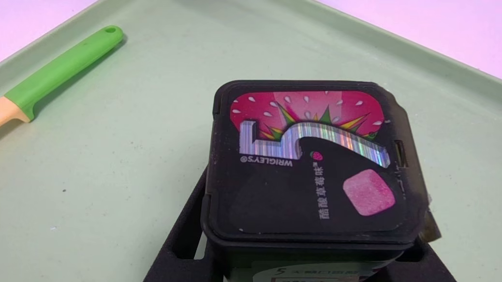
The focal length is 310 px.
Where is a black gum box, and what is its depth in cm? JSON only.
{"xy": [314, 207], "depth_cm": 6.1}
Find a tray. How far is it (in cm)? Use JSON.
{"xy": [67, 191], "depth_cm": 15.1}
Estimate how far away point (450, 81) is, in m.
0.175
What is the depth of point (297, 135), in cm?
6.9
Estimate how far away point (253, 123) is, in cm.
7.1
